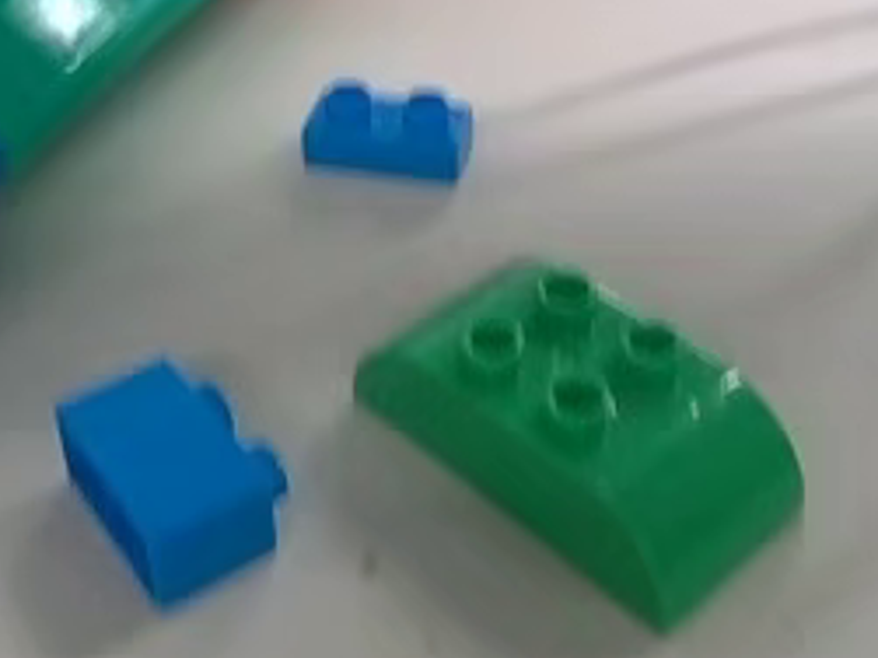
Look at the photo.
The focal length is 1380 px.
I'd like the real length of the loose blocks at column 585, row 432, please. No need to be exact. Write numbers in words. Two inches
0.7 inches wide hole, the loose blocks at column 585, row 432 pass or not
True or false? False
